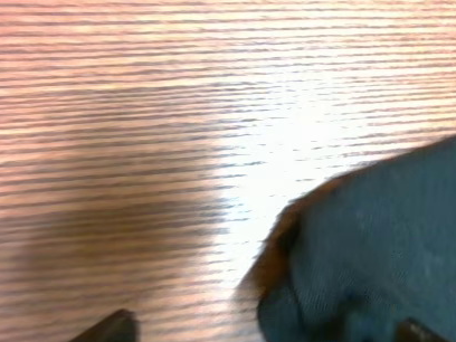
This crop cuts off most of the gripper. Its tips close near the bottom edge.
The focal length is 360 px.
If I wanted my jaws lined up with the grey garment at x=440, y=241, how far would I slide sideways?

Looks like 2.7 inches to the right.

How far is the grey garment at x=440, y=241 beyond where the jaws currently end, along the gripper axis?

1.9 inches.

